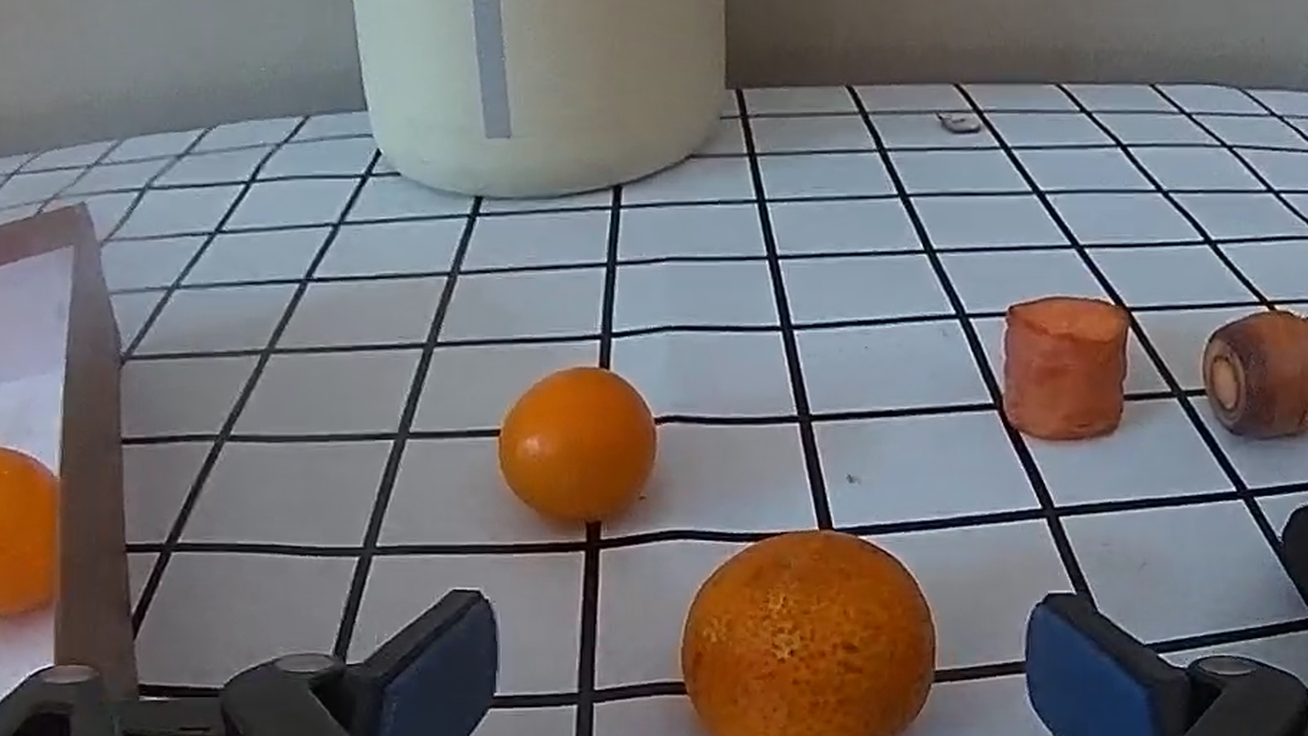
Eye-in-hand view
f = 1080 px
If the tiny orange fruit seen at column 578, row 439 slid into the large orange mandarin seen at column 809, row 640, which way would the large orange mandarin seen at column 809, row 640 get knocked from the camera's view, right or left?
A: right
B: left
A
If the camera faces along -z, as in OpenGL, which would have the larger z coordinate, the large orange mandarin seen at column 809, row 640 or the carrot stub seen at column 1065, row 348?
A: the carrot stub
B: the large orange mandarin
B
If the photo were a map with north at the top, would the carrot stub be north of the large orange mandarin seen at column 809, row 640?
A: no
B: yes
B
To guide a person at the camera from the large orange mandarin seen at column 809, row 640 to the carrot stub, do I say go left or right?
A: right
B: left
A
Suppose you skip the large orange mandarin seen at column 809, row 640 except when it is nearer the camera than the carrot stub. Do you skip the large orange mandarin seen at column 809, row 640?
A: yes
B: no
B
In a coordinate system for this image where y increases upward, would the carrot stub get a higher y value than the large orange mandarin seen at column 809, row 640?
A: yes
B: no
A
